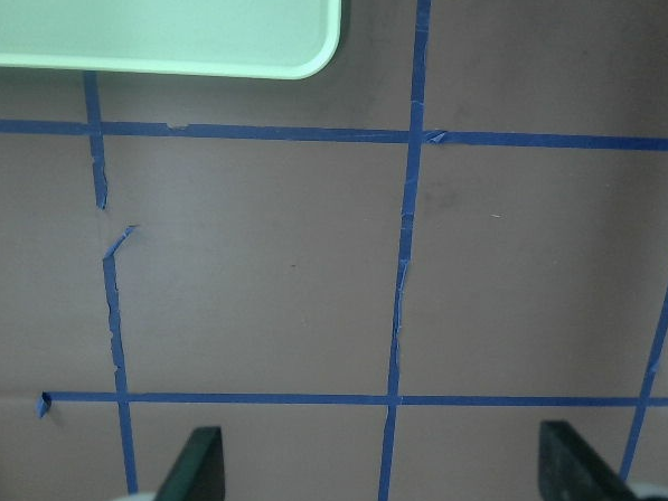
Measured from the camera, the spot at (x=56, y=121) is 39 centimetres away.
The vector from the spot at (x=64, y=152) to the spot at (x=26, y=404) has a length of 23 centimetres.
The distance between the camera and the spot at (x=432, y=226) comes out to 42 centimetres.
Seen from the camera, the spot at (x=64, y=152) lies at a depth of 40 centimetres.
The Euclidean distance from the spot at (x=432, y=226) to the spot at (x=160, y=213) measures 22 centimetres.
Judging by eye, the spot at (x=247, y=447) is 49 centimetres from the camera.
